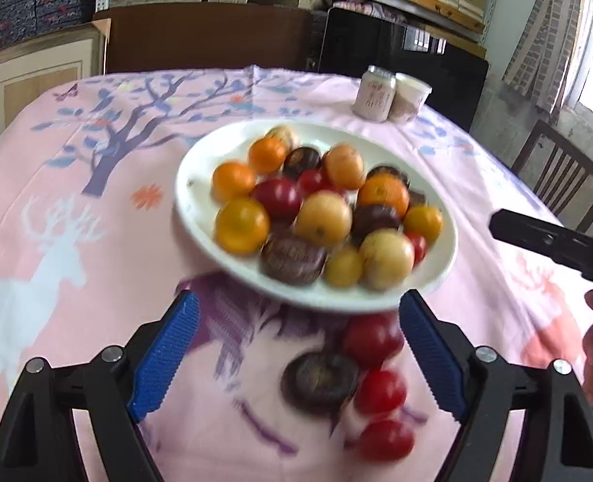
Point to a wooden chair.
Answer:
(558,174)

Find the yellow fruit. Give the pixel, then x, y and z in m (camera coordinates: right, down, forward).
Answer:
(386, 259), at (0.061, 0.013, 0.195)

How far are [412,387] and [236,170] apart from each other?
0.701 feet

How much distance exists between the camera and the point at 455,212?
32.8 centimetres

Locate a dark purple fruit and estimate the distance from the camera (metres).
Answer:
(319, 378), 0.153 metres

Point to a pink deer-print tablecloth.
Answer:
(37, 247)

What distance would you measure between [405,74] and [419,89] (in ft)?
2.912

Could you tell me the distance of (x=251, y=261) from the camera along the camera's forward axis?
202 millimetres

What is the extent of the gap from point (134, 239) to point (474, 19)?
1778 millimetres

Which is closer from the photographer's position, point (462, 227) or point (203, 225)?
point (203, 225)

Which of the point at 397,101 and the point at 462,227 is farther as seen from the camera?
the point at 397,101

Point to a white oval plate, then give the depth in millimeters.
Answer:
[201, 169], 258 millimeters

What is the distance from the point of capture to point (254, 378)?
165 millimetres

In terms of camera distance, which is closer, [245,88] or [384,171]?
[384,171]

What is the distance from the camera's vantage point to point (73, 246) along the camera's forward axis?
19.2cm

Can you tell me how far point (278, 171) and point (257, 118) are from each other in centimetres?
17.2

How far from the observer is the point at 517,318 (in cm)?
22.0

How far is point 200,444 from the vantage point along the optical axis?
129 millimetres

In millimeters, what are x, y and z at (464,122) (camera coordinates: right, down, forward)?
(946, -645, 1374)

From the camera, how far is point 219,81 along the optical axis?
1.596 ft

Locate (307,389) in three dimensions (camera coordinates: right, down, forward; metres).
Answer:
(0.006, 0.081, 0.148)

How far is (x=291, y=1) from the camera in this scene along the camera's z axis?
942 millimetres
